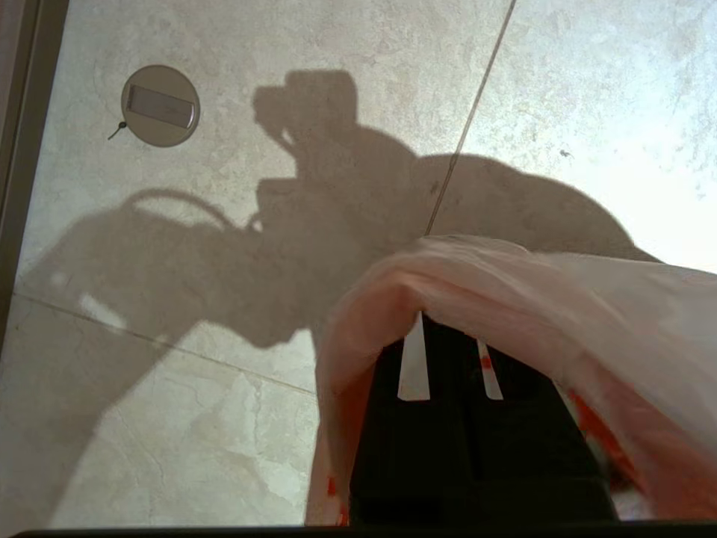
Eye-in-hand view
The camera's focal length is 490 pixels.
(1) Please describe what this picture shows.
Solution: A black gripper reaches into a translucent plastic bag with red markings above a pale tiled floor, on which a large shadow and a round plate are visible.
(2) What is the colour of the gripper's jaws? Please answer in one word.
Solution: Black
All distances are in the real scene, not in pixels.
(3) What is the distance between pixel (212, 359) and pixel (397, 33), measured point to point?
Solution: around 30.1 centimetres
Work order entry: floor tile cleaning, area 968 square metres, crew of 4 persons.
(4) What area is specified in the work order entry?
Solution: The specified area is 968 square metres.
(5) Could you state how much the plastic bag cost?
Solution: The cost of the bag cannot be determined from the photo.
